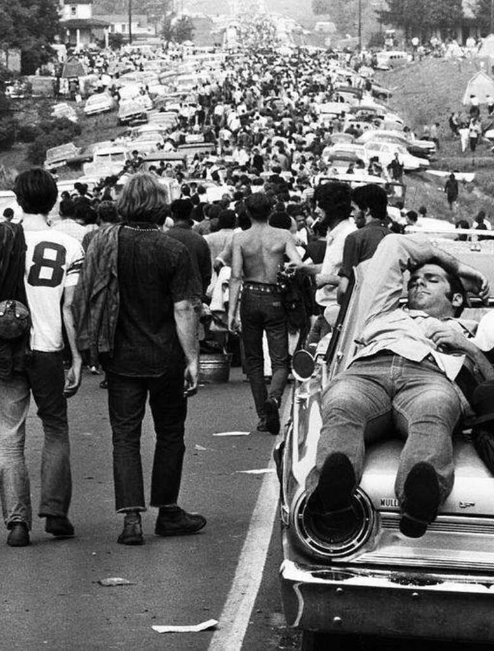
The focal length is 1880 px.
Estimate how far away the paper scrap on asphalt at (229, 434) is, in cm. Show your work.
Endpoints: (212, 434), (250, 433)
Actual size ≈ 26.4 cm
Size in pixels = √((250 − 212)² + (434 − 433)²) = 38 px
Depth = focal length × actual size / size in pixels = 1880 × 26.4 / 38 = 1306.1 cm
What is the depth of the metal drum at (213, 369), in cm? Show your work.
Endpoints: (199, 368), (230, 368)
Actual size ≈ 27.9 cm
Size in pixels = 230 − 199 = 31 px
Depth = focal length × actual size / size in pixels = 1880 × 27.9 / 31 = 1692.0 cm
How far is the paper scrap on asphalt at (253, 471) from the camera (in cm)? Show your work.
Endpoints: (236, 472), (275, 471)
Actual size ≈ 23.6 cm
Size in pixels = √((275 − 236)² + (472 − 471)²) = 39 px
Depth = focal length × actual size / size in pixels = 1880 × 23.6 / 39 = 1137.6 cm
